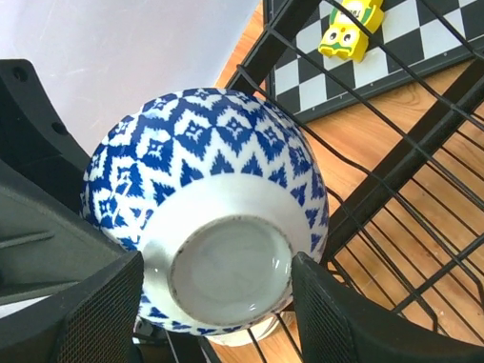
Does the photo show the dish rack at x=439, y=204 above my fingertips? Yes.
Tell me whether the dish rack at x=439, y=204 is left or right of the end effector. Going by the photo, right.
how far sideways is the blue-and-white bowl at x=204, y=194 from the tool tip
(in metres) 0.004 m to the left, approximately.
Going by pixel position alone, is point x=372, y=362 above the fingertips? No.
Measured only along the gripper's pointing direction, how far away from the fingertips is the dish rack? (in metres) The dish rack is 0.157 m ahead.
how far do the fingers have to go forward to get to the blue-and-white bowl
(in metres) 0.015 m from the fingertips.
